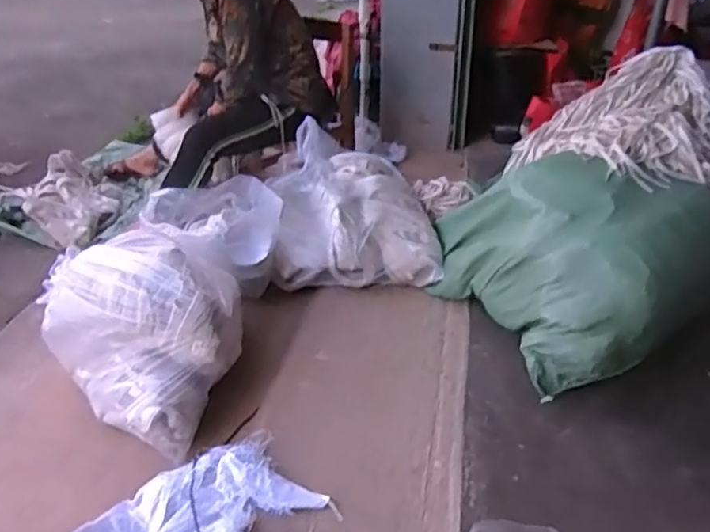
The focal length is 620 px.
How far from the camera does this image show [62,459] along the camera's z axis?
1200mm

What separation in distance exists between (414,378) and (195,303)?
19.35 inches

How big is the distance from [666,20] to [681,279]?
4.951ft

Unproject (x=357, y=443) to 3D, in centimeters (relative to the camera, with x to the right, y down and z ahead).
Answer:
(0.5, 34.1, 117.7)

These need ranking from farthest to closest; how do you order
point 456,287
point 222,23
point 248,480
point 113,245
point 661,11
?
point 661,11
point 222,23
point 456,287
point 113,245
point 248,480

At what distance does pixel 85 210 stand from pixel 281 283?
88.7 centimetres

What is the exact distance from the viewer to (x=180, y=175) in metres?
1.73

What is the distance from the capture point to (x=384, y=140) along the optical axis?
252.0 cm

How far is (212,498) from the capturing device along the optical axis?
1034 mm

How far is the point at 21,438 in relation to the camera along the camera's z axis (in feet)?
4.15

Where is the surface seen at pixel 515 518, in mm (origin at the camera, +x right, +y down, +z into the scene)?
(261, 409, 993)

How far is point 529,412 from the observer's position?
120.7 cm

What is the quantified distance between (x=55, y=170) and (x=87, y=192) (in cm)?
21.0

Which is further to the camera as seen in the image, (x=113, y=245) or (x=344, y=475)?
(x=113, y=245)

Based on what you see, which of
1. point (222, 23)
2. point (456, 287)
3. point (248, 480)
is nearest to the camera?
point (248, 480)

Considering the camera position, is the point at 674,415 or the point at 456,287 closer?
the point at 674,415

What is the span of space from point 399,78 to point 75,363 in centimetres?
169.9

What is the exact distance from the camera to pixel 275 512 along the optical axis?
3.362 feet

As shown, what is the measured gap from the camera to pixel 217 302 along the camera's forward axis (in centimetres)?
122.9

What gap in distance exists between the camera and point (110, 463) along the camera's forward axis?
119.6cm

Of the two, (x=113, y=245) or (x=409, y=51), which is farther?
(x=409, y=51)

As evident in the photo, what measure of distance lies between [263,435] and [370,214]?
0.68 metres

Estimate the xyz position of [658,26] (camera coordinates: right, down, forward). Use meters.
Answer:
(1.159, -0.915, 2.357)
